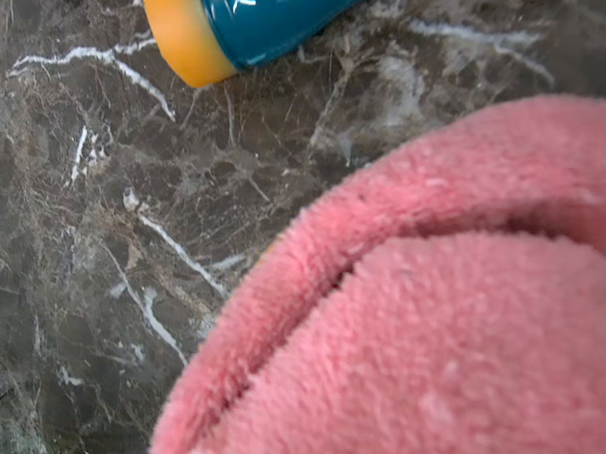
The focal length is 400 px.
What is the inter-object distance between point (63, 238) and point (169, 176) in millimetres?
107

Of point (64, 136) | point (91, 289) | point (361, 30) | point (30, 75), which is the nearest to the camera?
point (361, 30)

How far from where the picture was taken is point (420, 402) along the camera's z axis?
5.9 cm

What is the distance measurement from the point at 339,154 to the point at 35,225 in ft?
0.81

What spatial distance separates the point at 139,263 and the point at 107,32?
171 millimetres

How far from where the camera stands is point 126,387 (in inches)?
8.62

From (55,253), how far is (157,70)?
0.476 feet

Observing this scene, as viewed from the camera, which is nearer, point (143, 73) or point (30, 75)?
point (143, 73)

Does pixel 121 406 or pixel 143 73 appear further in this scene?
pixel 143 73

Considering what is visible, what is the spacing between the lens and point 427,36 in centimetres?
19.3

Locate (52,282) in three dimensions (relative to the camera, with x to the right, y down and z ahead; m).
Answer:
(-0.188, 0.038, 0.265)

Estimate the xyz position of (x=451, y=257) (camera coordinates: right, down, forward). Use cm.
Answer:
(2.2, 0.5, 6.9)

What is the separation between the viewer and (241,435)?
0.06 m

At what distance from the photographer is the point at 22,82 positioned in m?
0.33

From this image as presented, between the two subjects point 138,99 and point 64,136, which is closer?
point 138,99

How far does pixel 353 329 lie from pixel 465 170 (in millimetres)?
36

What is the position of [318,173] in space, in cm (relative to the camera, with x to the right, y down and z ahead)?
(0.6, -2.3, 19.9)

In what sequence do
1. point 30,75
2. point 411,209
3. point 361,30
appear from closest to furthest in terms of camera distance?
point 411,209 < point 361,30 < point 30,75

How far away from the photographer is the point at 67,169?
0.28 m

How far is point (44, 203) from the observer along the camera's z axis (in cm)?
28.6

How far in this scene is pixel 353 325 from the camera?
6.3 centimetres

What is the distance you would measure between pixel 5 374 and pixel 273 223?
259 millimetres

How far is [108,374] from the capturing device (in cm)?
22.7
